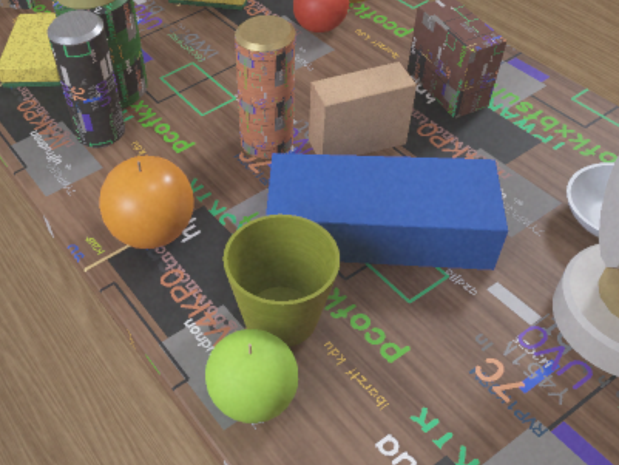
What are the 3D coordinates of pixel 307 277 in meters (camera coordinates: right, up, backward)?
(-0.002, -0.037, -0.595)

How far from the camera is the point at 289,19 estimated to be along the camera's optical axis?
2.890ft

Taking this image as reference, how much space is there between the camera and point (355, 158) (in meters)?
0.649

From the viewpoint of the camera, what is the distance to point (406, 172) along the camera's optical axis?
63.9cm

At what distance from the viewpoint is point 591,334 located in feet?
1.846

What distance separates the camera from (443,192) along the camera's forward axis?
2.050 ft

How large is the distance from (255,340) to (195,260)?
0.486ft

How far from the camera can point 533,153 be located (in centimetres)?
73.3

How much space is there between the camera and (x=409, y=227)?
0.600 metres

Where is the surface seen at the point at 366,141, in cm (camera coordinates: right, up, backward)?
(5.3, 8.8, -71.5)

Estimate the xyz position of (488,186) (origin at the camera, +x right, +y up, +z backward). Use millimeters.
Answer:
(146, 38, -631)

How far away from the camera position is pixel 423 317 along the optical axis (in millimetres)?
604

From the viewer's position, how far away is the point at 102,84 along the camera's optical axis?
67.0 cm
